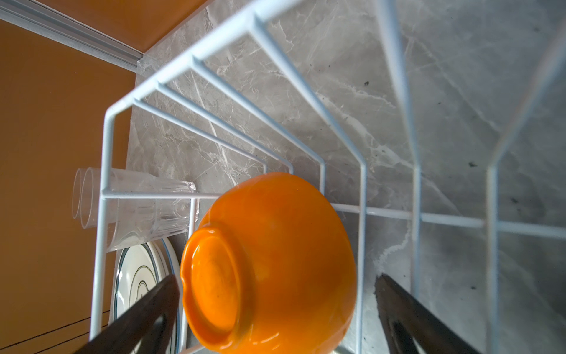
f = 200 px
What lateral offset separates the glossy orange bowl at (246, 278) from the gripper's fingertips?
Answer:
0.4 in left.
